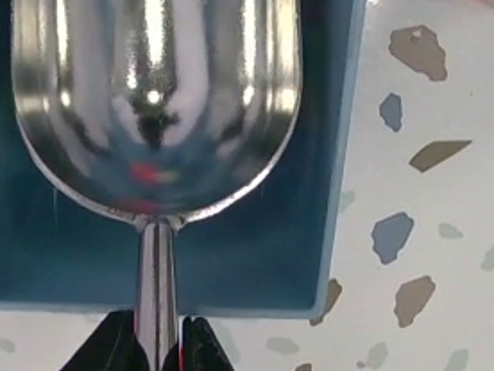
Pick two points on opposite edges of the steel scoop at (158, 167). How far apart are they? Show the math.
True span ≈ 4.6 cm
Edges: (38, 167), (272, 167)
Span in the image = 272 - 38 = 234 px
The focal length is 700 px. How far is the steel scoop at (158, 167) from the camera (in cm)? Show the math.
Depth = focal length · true span / span in the image = 700 · 4.6 / 234 = 13.8 cm
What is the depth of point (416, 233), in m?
0.224
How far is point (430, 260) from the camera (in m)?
0.228
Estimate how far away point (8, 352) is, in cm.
24.6
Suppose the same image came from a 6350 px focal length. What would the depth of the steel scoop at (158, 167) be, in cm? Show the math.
Depth = focal length · true span / span in the image = 6350 · 4.6 / 234 = 124.8 cm
